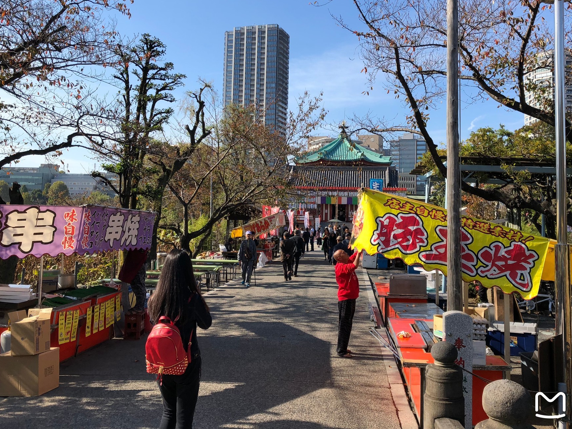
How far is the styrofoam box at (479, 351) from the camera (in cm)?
524.6
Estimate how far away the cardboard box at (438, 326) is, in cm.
586.7
